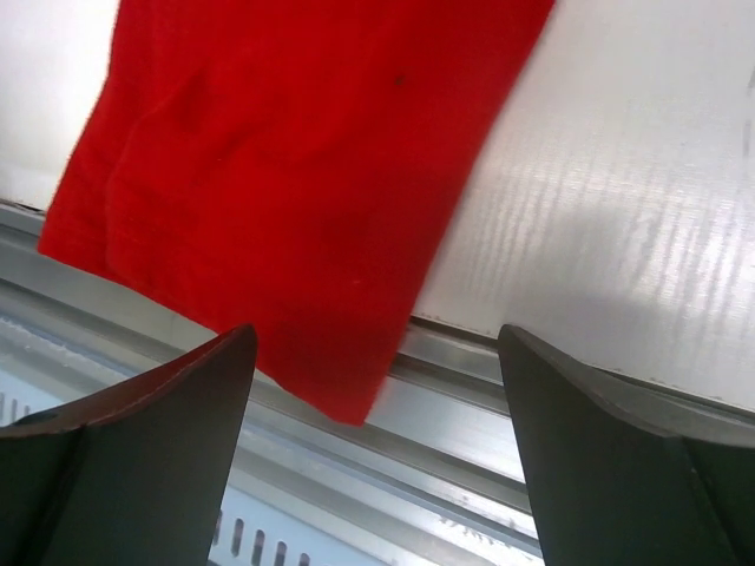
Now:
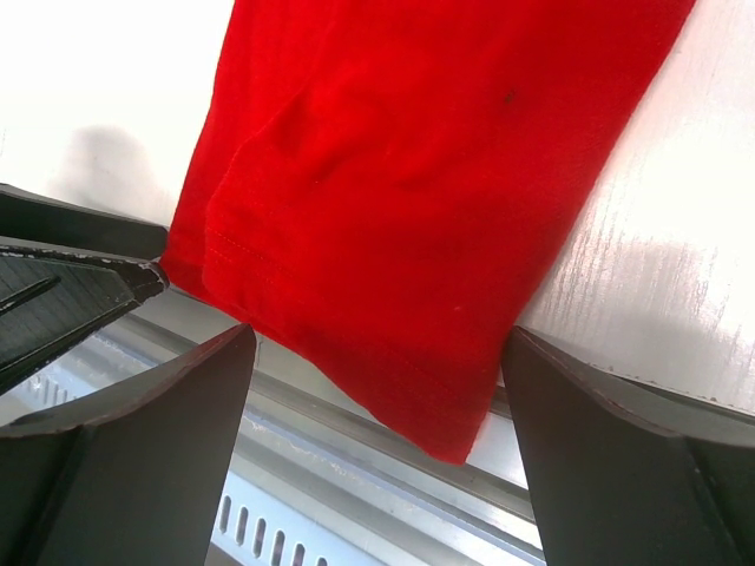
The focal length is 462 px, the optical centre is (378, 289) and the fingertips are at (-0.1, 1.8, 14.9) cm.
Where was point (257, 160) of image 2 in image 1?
[157, 139]
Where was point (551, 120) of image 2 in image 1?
[440, 97]
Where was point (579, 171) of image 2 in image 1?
[466, 144]
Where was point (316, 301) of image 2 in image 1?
[227, 277]
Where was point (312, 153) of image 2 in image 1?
[212, 132]
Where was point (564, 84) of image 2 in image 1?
[449, 65]
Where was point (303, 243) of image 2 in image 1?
[213, 221]
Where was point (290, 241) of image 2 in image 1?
[200, 219]
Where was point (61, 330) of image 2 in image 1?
out of view
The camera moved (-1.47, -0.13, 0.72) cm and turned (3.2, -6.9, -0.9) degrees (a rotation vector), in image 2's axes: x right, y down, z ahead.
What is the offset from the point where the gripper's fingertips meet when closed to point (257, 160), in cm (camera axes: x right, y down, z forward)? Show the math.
Same point in image 1: (157, 139)
Lens distortion: too large to triangulate
Estimated depth ≈ 18.2 cm
Right of the camera = (x - centre x) × depth / focal length = (257 - 378) × 18.2 / 462 = -4.8 cm
Down from the camera = (y - centre y) × depth / focal length = (160 - 289) × 18.2 / 462 = -5.1 cm
Offset = (right, down, depth) - fingertips = (-4.8, -5.1, 18.2) - (-0.1, 1.8, 14.9) = (-4.7, -6.9, 3.3) cm
Would closing now pinch that exact spot? no
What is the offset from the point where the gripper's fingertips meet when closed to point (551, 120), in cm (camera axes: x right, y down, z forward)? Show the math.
Same point in image 1: (440, 97)
Lens distortion: small
With the camera's turn undone = (440, 97) rotated by (-3.2, 6.9, 0.9) degrees = (499, 124)
Shift in x = 499 - 551 = -52 px
Pixels from centre = 499 - 378 = 121 px
Depth = (focal length × move right - pixels from centre × move ahead) / shift = (462 × (-1.47) - 121 × 0.72) / (-52) = (-679.14 - 87.12) / (-52) = -766.26 / (-52) = 14.7 cm
Right of the camera = (x - centre x) × depth / focal length = (551 - 378) × 14.7 / 462 = 5.5 cm
Down from the camera = (y - centre y) × depth / focal length = (120 - 289) × 14.7 / 462 = -5.4 cm
Offset = (right, down, depth) - fingertips = (5.5, -5.4, 14.7) - (-0.1, 1.8, 14.9) = (5.6, -7.2, -0.2) cm
Would closing now pinch that exact spot? no
